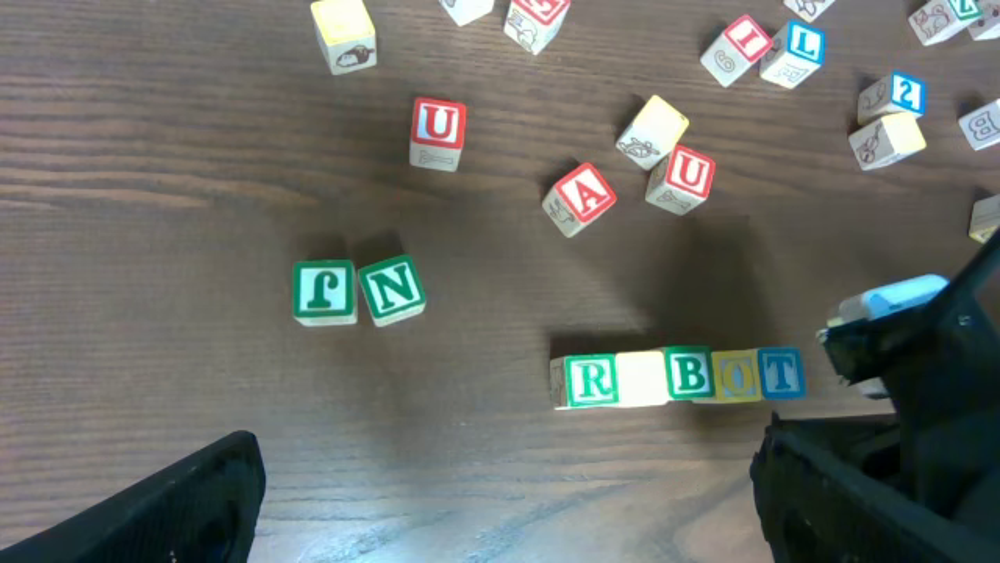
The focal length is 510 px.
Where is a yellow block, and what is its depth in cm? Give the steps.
Position in the image: (735, 365)
Edge pixels: (736, 352), (736, 401)
Size in the image = 401 − 352 = 49 px
Physical size ≈ 2.8 cm
Distance = focal length × physical size / size in the image = 510 × 2.8 / 49 = 29.1 cm
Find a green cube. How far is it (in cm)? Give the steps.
Position in the image: (324, 286)
Edge pixels: (292, 295), (356, 291)
Size in the image = √((356 − 292)² + (295 − 291)²) = 64 px
Physical size ≈ 3.2 cm
Distance = focal length × physical size / size in the image = 510 × 3.2 / 64 = 25.5 cm
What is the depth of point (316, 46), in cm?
32.3
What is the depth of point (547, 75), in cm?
35.0
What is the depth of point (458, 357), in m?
0.298
